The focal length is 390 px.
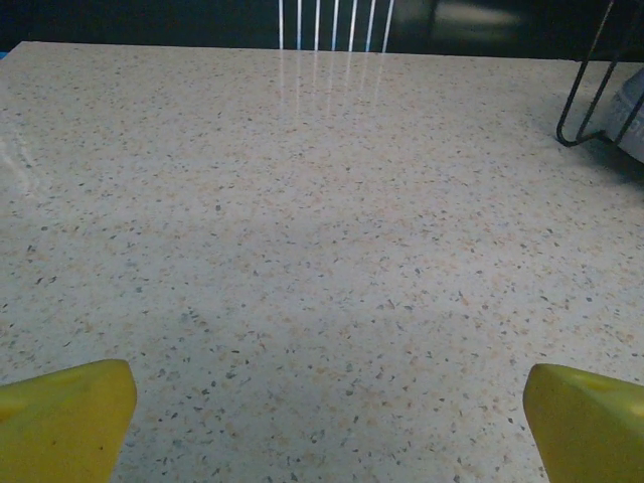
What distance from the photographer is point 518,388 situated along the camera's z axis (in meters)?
0.18

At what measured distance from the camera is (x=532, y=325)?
0.657 ft

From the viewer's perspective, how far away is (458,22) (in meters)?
0.41

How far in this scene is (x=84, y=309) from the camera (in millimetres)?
191

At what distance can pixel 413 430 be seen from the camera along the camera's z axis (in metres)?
0.16

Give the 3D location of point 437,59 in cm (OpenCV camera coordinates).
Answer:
(12.4, -19.5, 41.8)

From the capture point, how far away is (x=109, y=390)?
8.5 cm

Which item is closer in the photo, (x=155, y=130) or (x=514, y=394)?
(x=514, y=394)

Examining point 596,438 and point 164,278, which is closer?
point 596,438

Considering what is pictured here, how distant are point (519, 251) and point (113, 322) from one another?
8.97 inches

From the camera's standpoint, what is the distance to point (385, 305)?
20.3 centimetres

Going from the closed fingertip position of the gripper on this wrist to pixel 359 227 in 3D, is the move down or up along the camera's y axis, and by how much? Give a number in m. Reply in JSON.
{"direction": "up", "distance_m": 0.042}

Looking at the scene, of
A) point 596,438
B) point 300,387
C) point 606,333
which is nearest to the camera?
point 596,438

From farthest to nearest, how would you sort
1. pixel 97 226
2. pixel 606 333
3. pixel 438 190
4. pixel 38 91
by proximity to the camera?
pixel 38 91, pixel 438 190, pixel 97 226, pixel 606 333

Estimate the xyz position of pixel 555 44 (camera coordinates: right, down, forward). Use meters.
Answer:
(0.259, -0.217, 0.429)

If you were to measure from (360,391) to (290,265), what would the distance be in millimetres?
78

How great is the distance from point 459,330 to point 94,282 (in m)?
0.19

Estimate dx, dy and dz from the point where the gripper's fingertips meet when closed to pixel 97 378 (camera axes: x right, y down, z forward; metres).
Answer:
(-0.048, -0.006, -0.012)

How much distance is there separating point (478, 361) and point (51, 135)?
1.056ft

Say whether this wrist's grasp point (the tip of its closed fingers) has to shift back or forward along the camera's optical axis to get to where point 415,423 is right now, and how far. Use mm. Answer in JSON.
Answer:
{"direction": "forward", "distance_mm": 71}

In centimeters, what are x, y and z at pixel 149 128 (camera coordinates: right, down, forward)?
(-13.3, -8.7, 30.0)

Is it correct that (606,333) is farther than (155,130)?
No

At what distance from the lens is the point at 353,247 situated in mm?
229

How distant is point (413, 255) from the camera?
22.8 centimetres

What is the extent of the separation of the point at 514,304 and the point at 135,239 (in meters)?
0.21

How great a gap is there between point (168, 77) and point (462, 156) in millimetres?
268

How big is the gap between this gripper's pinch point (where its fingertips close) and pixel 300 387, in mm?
85
